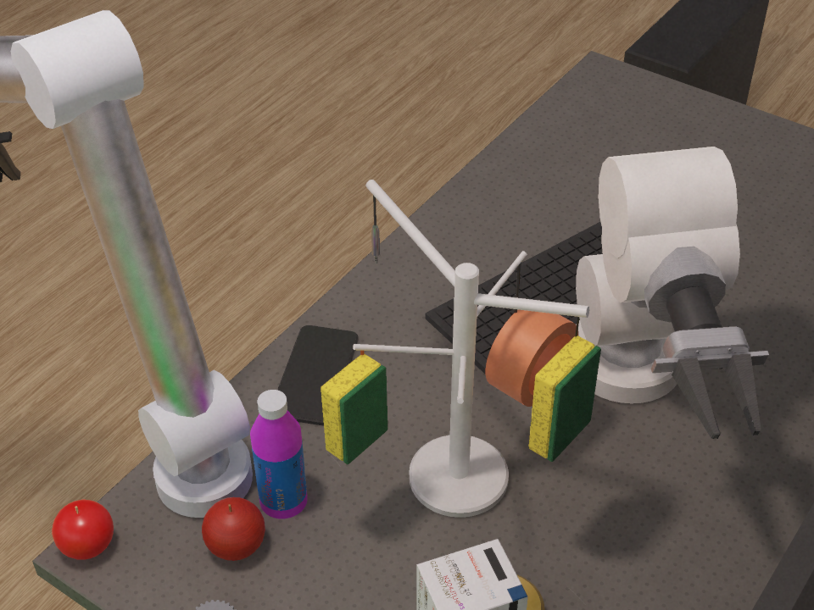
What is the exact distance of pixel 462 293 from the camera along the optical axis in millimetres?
1196

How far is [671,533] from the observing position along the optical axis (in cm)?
135.5

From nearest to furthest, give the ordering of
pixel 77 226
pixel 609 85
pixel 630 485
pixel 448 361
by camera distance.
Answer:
pixel 630 485, pixel 448 361, pixel 609 85, pixel 77 226

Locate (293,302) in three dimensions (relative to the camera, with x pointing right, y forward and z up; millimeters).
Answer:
(-237, 2597, 6)

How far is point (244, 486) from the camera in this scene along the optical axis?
1380mm

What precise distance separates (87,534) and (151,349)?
213mm

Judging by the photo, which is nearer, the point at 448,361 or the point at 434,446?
the point at 434,446

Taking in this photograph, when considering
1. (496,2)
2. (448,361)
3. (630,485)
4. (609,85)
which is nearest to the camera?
(630,485)

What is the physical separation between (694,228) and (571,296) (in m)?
0.344

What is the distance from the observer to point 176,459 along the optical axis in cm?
129.2

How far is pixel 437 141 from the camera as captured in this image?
9.856 feet

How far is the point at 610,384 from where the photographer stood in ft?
4.834

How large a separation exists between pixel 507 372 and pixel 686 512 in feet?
0.874

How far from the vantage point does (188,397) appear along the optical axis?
1.288 meters

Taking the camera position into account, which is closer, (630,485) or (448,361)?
(630,485)

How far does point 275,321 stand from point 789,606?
186.3 cm

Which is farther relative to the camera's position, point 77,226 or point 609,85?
point 77,226

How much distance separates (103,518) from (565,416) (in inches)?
19.85

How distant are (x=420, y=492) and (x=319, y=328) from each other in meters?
0.295

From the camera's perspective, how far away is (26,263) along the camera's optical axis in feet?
8.816

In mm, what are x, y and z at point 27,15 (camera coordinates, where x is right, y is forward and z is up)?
(-1052, 3436, 803)

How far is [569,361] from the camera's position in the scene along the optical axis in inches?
45.95

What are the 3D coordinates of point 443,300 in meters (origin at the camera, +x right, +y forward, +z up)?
(0.047, 1.625, 0.006)
